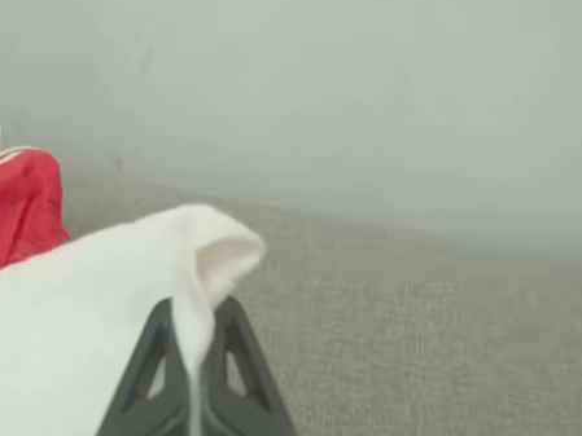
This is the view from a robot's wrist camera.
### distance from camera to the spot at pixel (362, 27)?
The camera is 41.5 cm from the spot at pixel (362, 27).

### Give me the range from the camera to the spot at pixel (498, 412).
Depth: 23.5 cm.

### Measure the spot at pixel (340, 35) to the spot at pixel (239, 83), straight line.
I'd say 7.5 cm.

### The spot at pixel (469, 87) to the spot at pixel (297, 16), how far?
About 12.1 cm, straight-line.

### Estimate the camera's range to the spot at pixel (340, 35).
That's 41.9 cm.

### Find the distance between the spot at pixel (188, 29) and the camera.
The spot at pixel (188, 29) sits about 42.3 cm away.

